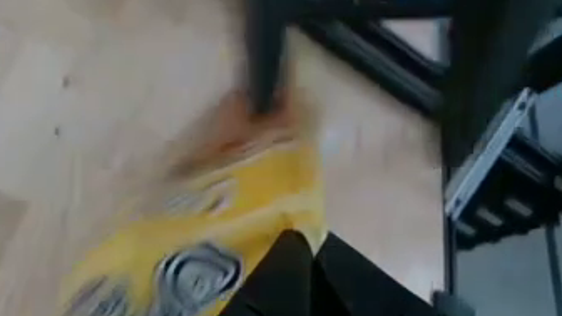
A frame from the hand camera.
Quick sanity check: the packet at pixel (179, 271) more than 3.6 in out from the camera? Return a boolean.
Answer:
True
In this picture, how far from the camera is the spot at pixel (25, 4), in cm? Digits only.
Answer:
37.0
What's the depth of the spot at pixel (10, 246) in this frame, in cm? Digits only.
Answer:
30.1
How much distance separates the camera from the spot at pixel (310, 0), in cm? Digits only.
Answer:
52.3
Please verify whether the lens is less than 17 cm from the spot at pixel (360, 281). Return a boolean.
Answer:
True
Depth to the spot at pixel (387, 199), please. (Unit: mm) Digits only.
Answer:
527
